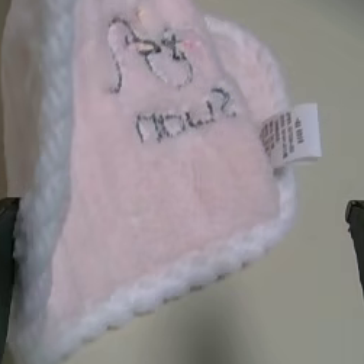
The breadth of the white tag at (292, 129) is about 2.2 centimeters.
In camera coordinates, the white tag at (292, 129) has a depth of 21.5 centimeters.
